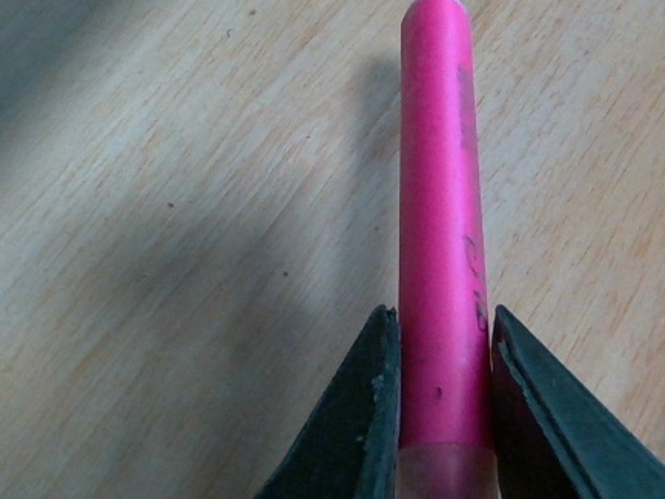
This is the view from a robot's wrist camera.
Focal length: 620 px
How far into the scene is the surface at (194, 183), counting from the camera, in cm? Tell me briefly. 17.0 cm or so.
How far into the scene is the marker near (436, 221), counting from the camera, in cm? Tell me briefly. 10.5 cm or so.
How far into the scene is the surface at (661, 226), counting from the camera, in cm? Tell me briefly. 15.4 cm or so.
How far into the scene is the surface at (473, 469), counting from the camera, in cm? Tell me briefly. 8.6 cm or so.
